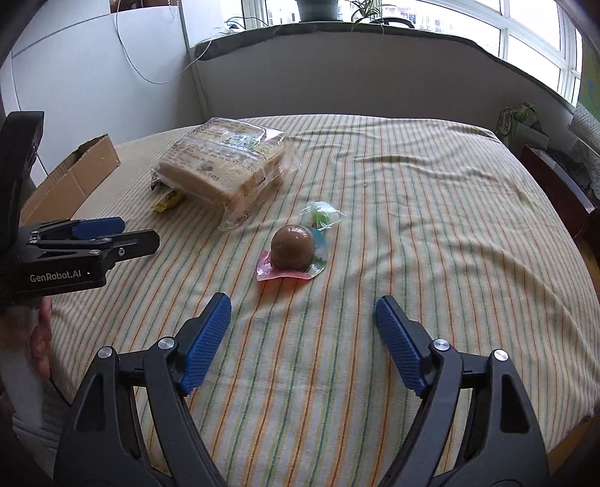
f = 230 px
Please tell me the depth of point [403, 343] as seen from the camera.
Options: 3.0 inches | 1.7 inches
3.0 inches
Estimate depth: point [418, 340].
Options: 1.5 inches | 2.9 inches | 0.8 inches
2.9 inches
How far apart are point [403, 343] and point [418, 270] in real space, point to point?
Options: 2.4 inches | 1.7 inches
2.4 inches
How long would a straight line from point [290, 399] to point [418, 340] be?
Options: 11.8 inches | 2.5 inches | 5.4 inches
2.5 inches
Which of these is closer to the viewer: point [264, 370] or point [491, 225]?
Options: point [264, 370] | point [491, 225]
point [264, 370]
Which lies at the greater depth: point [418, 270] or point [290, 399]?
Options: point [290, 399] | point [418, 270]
point [418, 270]
